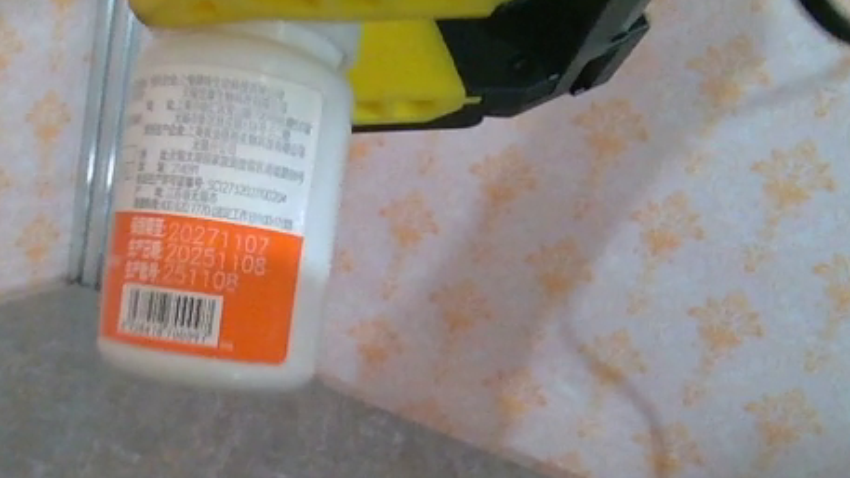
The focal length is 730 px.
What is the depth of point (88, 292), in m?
0.753
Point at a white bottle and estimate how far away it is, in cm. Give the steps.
Location: (237, 131)
Edge pixels: (198, 386), (252, 23)
Span in the image = sqrt((252 - 198)^2 + (386 - 23)^2) = 367 px
Actual span ≈ 6.3 cm
Depth = focal length * actual span / span in the image = 730 * 6.3 / 367 = 12.5 cm
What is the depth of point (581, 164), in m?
0.613
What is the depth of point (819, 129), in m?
0.544
